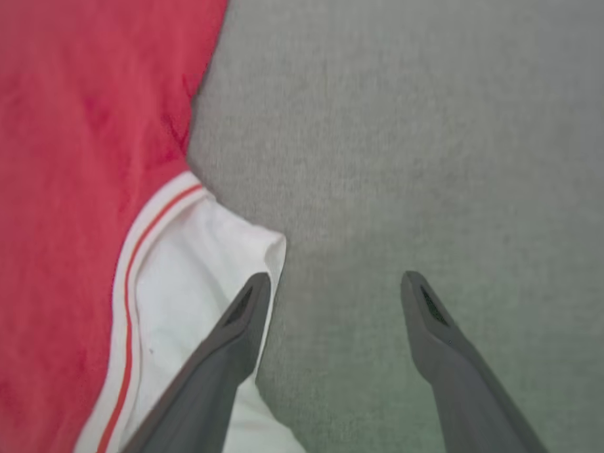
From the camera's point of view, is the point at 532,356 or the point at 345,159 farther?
the point at 345,159

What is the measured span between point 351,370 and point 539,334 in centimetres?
8.8

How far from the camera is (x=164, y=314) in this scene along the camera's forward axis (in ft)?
0.540

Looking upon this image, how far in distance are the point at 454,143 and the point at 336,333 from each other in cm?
11.7

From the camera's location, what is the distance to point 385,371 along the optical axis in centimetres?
15.2

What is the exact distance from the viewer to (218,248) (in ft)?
0.548

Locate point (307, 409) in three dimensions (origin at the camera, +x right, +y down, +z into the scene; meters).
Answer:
(0.003, 0.088, 0.156)

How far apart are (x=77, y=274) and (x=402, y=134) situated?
19.0 centimetres

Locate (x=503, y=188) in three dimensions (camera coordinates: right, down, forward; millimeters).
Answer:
(103, -20, 159)

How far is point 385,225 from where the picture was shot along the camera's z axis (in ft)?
0.548

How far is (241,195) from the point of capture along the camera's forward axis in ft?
0.626

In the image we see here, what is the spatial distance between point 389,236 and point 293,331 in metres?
0.069

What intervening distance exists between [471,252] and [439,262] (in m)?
0.016

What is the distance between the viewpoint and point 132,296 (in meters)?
0.168

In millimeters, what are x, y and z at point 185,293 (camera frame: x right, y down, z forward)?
(-58, 33, 166)

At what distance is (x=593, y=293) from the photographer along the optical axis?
0.138 metres

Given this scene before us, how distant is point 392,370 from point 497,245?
0.261 ft

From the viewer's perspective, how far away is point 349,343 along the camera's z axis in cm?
15.9

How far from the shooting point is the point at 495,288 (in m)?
0.147
